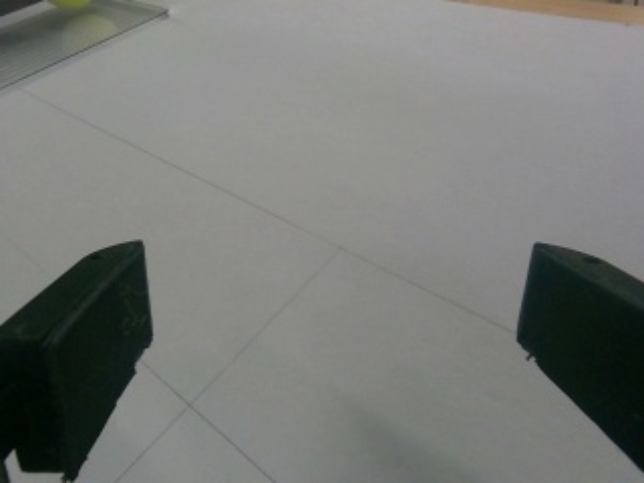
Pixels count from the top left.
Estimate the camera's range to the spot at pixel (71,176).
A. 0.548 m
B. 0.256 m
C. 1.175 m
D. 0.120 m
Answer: B
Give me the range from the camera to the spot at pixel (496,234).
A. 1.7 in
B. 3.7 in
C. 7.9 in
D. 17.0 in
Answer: C
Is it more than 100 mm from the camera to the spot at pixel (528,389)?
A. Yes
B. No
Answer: A
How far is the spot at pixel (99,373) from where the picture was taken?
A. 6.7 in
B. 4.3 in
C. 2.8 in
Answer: C
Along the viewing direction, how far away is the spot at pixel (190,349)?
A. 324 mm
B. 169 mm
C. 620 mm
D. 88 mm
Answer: B
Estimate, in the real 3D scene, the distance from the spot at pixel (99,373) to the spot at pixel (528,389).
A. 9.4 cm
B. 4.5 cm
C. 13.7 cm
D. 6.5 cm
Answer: C
